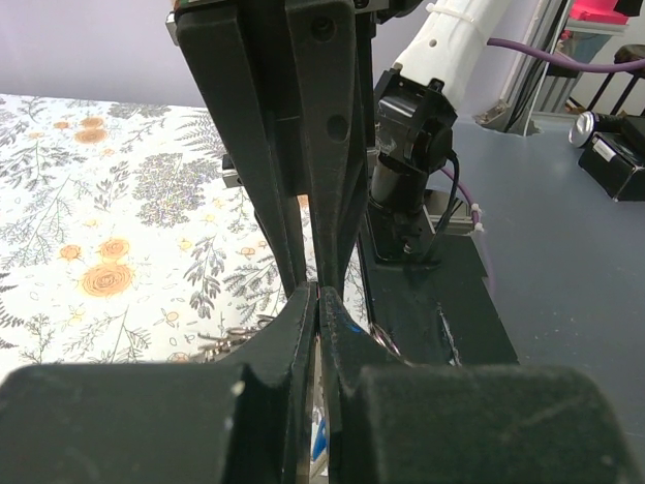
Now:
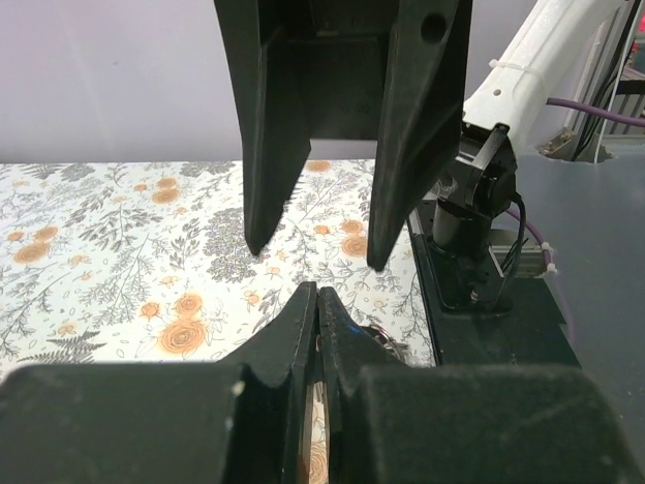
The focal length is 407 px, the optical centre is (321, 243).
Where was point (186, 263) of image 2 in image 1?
[113, 206]
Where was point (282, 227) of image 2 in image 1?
[219, 175]
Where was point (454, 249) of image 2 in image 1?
[390, 205]
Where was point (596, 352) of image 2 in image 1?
[512, 302]
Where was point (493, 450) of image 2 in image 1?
on the gripper
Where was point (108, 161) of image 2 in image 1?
[22, 94]
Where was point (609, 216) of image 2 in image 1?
[532, 184]
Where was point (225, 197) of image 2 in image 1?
[159, 141]
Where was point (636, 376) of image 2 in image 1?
[542, 323]
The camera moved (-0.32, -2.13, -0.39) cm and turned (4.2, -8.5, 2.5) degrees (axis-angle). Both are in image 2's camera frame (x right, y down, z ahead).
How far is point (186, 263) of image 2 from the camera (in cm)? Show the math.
Match in image 1: (113, 206)
Lens distortion: small
Without the rotation = (113, 206) rotated by (-4.2, 8.5, -2.5) degrees = (184, 245)
Disparity in y = 245 - 263 = -18 px
Pixels from centre = 245 - 243 = 2 px
Depth = (focal length * move down - pixels from centre * move ahead) / disparity = (407 * (-2.13) - 2 * (-0.39)) / (-18) = (-866.91 - (-0.78)) / (-18) = -866.13 / (-18) = 48.1 cm
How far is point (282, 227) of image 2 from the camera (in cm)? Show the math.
Match in image 1: (219, 175)
Lens distortion: small
Without the rotation = (219, 175) rotated by (-4.2, 8.5, -2.5) degrees = (280, 210)
Disparity in y = 210 - 227 = -17 px
Pixels from centre = 210 - 243 = -33 px
Depth = (focal length * move down - pixels from centre * move ahead) / disparity = (407 * (-2.13) - (-33) * (-0.39)) / (-17) = (-866.91 - 12.87) / (-17) = -879.78 / (-17) = 51.8 cm
